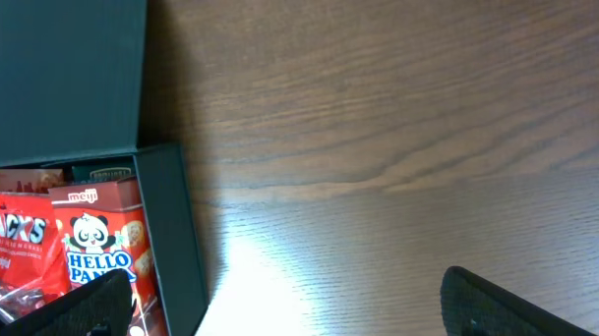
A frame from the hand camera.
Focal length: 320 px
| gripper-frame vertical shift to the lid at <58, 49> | 6 centimeters up |
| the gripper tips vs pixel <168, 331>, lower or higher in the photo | higher |
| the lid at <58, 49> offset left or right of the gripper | 18 centimeters left |
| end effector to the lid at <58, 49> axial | 21 centimeters |
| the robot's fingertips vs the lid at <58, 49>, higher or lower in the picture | lower |
